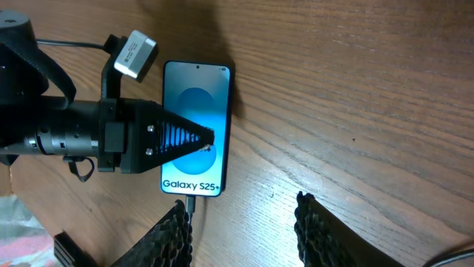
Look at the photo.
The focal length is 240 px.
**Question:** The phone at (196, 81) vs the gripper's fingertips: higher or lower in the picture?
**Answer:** The phone at (196, 81) is higher in the picture.

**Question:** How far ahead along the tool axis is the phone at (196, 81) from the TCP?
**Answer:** 0.195 metres ahead.

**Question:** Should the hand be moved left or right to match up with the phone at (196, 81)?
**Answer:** Left for the phone at (196, 81).

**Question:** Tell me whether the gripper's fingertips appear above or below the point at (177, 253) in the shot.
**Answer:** The gripper's fingertips appear above the point at (177, 253) in the shot.

